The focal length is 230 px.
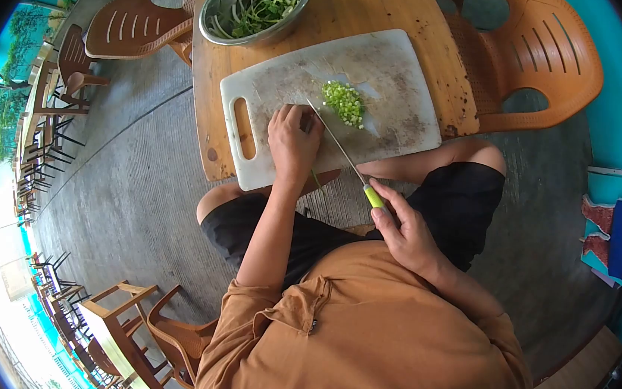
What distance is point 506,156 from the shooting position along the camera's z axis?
817mm

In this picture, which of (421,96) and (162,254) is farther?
(162,254)

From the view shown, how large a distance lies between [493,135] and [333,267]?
102.2 centimetres

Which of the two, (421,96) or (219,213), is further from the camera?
(219,213)

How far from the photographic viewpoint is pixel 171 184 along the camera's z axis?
116.5cm

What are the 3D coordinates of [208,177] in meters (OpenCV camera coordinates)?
(-0.224, -0.036, 0.467)

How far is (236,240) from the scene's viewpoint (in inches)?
19.27

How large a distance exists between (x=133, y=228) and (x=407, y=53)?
184.5cm

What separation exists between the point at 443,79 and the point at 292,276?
1.713 feet

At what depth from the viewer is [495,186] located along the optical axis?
1.174ft

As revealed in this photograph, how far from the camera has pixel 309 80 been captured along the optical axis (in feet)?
1.279

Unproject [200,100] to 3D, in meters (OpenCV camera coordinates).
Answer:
(-0.251, -0.213, 0.444)

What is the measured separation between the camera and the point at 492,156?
1.186ft

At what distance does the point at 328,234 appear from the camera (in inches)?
22.82

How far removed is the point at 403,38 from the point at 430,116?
165 millimetres

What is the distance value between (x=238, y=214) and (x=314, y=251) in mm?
200

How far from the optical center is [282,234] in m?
0.380

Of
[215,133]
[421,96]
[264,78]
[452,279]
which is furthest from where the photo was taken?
[215,133]

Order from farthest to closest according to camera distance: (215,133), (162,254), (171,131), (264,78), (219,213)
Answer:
(162,254) > (171,131) > (219,213) > (215,133) > (264,78)

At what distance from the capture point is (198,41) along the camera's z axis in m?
0.428

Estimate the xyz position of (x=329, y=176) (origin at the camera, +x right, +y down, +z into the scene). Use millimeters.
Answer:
(57, -57, 722)

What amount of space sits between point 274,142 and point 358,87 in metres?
0.180

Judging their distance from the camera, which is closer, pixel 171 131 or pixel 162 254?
pixel 171 131
